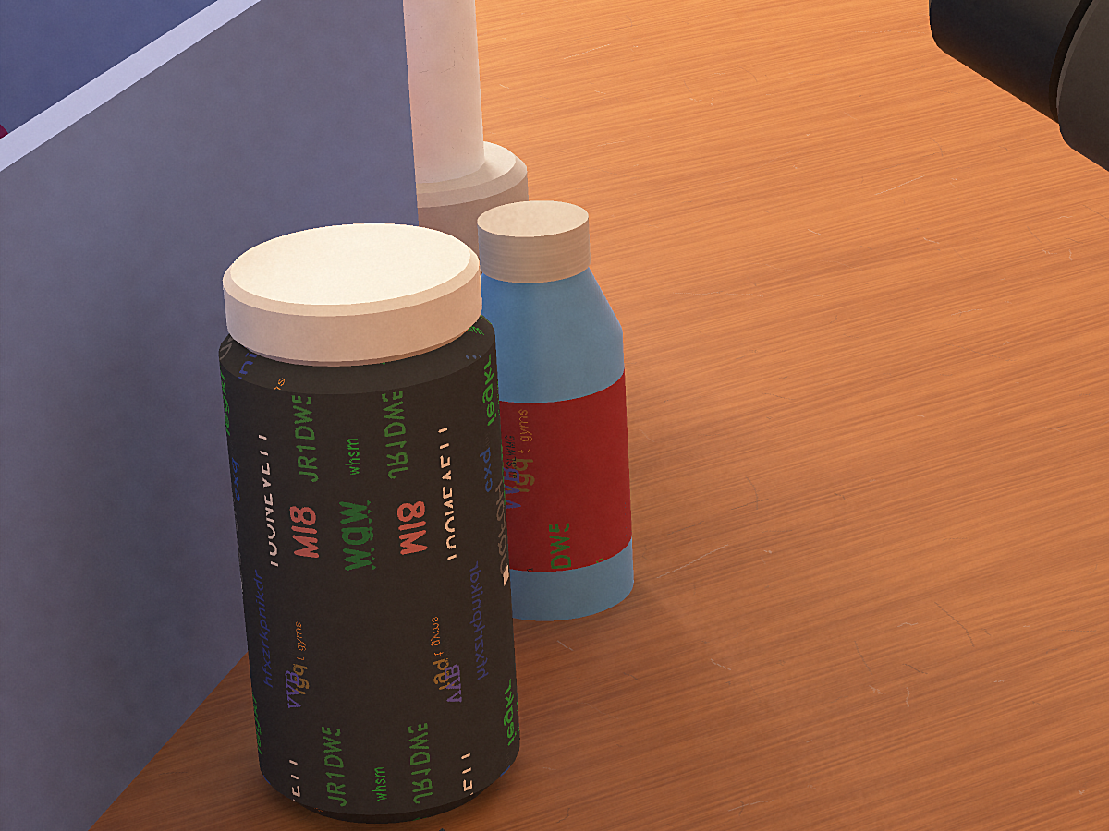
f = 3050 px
Does the bottle @ (557,412) lie beyond 40 cm of the camera? Yes or no? Yes
Which one is farther, camera-wise: the jar @ (371,520) or the surface at (230,657)? The surface at (230,657)
The surface at (38,213) is how far from the jar @ (371,520)? About 10.4 cm
what depth is the surface at (38,213) at About 69.7 cm
